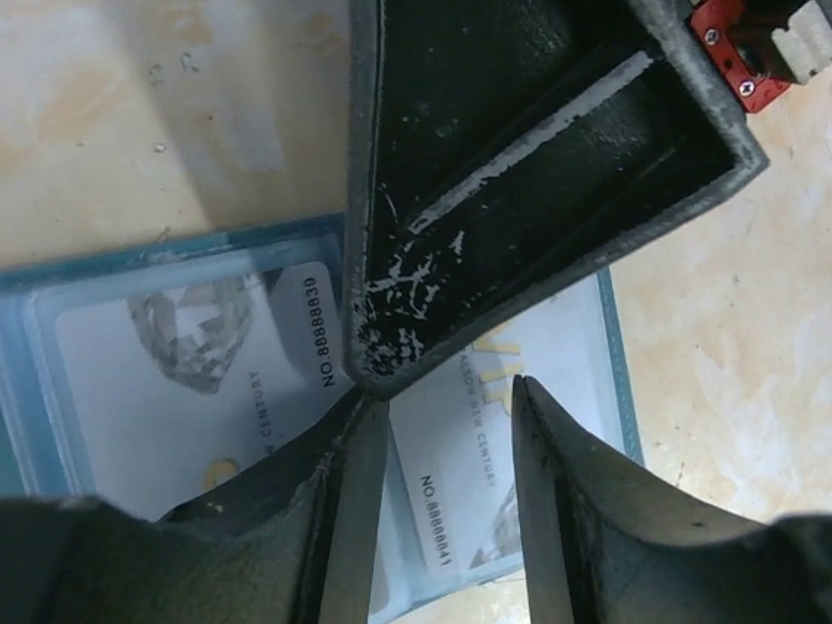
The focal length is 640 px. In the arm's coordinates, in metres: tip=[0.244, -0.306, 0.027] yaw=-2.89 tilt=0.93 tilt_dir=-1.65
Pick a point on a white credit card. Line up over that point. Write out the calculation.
White credit card: at (205, 375)
Going straight down, the gripper lands at: (432, 388)
Offset right in the image ≈ -0.052 m
Offset up in the image ≈ 0.005 m
Image right, in the arm's axes = (cos(yaw), sin(yaw)) = (cos(-2.89), sin(-2.89)) = (-0.969, -0.249)
Image up, in the arm's axes = (-sin(yaw), cos(yaw)) = (0.249, -0.969)
Move = offset right × image right + offset up × image up = -0.052 × (-0.969, -0.249) + 0.005 × (0.249, -0.969) = (0.052, 0.008) m
New position = tip + move = (0.244, -0.306) + (0.052, 0.008) = (0.296, -0.298) m
Distance to move = √(0.052² + 0.008²) = 0.053 m
Lined up before the move (within 0.02 m)? 0.053 ≥ 0.02, so no
